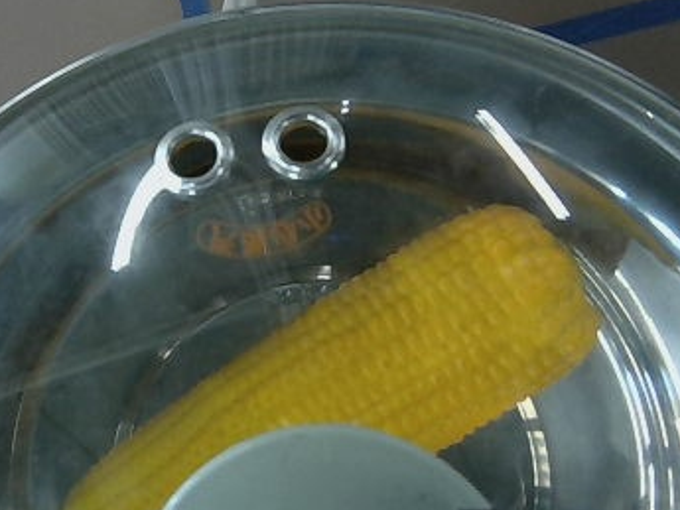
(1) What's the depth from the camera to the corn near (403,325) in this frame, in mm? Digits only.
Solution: 235
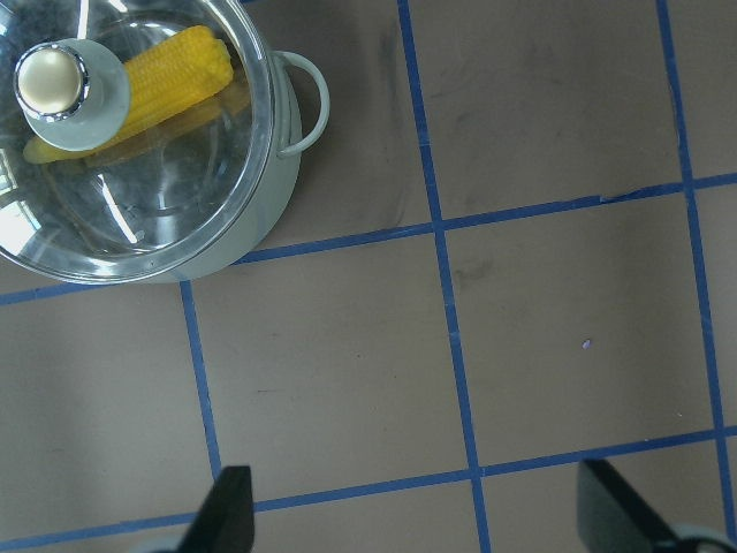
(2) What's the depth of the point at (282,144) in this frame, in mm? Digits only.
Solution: 384
